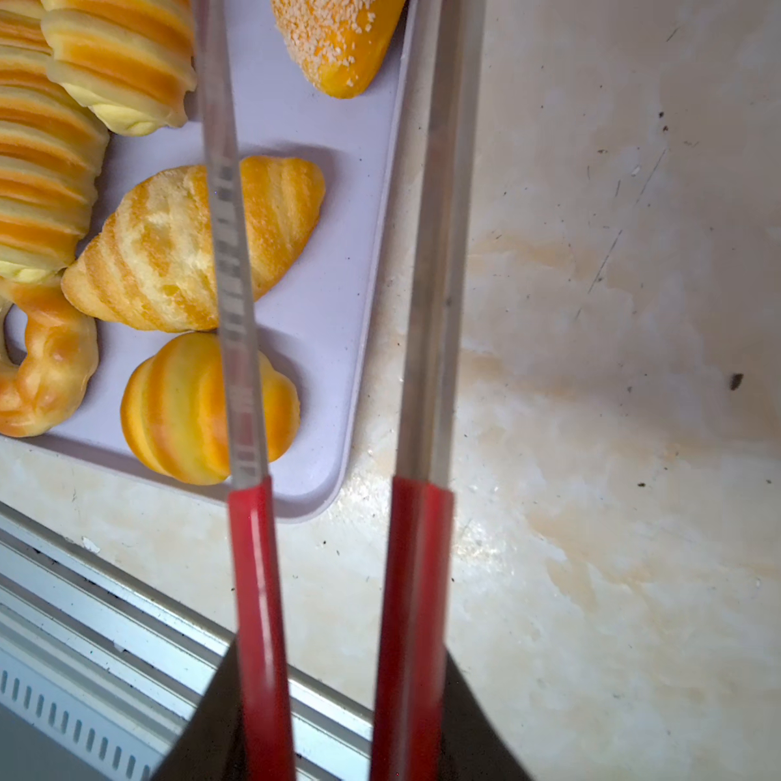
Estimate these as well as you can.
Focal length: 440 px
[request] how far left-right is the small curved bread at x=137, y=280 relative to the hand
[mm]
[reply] Left 84 mm
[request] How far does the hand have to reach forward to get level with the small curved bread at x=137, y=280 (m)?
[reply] 0.130 m
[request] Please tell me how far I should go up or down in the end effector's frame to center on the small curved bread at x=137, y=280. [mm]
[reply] Up 38 mm
